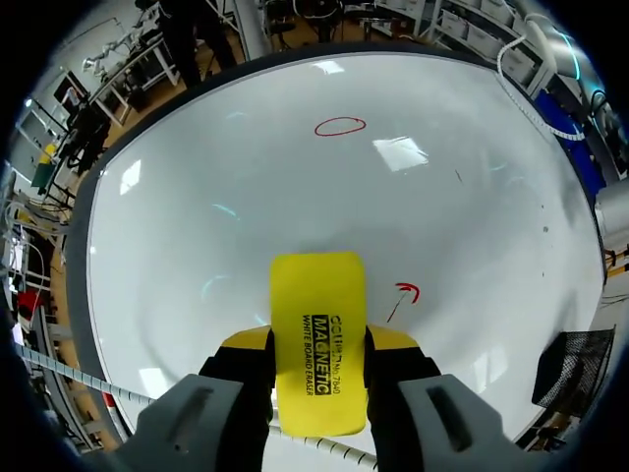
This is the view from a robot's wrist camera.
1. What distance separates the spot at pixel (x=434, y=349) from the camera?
112 millimeters
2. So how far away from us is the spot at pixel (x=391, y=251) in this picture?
132 millimeters
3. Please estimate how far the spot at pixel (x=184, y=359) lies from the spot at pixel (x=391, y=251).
177 millimeters
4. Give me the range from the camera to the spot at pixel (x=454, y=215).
136 millimeters
